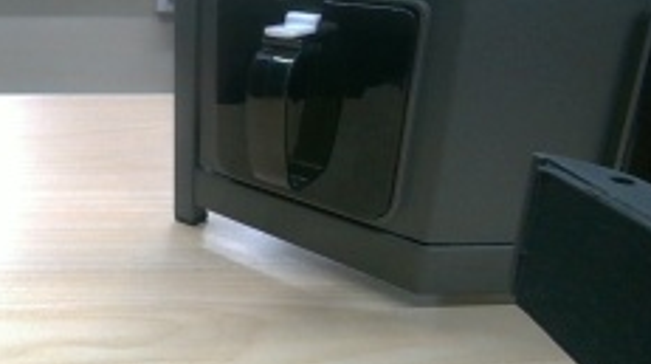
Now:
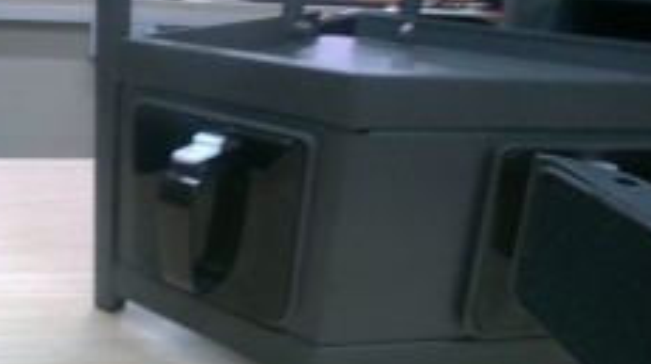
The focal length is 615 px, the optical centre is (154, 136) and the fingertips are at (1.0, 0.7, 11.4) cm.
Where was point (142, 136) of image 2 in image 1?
[226, 25]
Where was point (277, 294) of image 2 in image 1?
[381, 188]
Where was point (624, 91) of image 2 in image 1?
out of view
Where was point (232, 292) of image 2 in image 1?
[328, 189]
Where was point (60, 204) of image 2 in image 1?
[136, 132]
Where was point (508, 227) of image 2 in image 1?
out of view
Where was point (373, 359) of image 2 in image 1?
[490, 262]
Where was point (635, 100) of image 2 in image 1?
out of view
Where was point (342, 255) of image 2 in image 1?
[454, 139]
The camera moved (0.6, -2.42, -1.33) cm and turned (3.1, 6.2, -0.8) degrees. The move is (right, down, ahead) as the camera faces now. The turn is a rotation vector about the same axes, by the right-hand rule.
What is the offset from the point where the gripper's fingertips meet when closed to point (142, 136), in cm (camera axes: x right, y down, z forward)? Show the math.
Same point in image 1: (226, 25)
Lens distortion: small
With the camera's turn undone = (226, 25) rotated by (-3.1, -6.2, 0.8) degrees = (160, 60)
Shift in y = 60 - 136 = -76 px
Pixels from centre = 60 - 136 = -76 px
Depth = (focal length × move down - pixels from centre × move ahead) / shift = (615 × (-2.42) - (-76) × (-1.33)) / (-76) = (-1488.3 - 101.08) / (-76) = -1589.38 / (-76) = 20.9 cm
Right of the camera = (x - centre x) × depth / focal length = (142 - 154) × 20.9 / 615 = -0.4 cm
Down from the camera = (y - centre y) × depth / focal length = (136 - 136) × 20.9 / 615 = 0.0 cm
From the fingertips = (right, down, depth) - fingertips = (-0.4, 0.0, 20.9) - (1.0, 0.7, 11.4) = (-1.4, -0.7, 9.5) cm
Between the fingers? no
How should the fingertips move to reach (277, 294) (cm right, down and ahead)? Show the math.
Same point in image 1: (381, 188)
Lens distortion: small
With the camera's turn undone = (381, 188) rotated by (-3.1, -6.2, 0.8) degrees = (308, 222)
Shift in y = 222 - 294 = -72 px
Pixels from centre = 222 - 136 = 86 px
Depth = (focal length × move down - pixels from centre × move ahead) / shift = (615 × (-2.42) - 86 × (-1.33)) / (-72) = (-1488.3 - (-114.38)) / (-72) = -1373.92 / (-72) = 19.1 cm
Right of the camera = (x - centre x) × depth / focal length = (277 - 154) × 19.1 / 615 = 3.8 cm
Down from the camera = (y - centre y) × depth / focal length = (294 - 136) × 19.1 / 615 = 4.9 cm
From the fingertips = (right, down, depth) - fingertips = (3.8, 4.9, 19.1) - (1.0, 0.7, 11.4) = (2.8, 4.2, 7.7) cm
Between the fingers? no
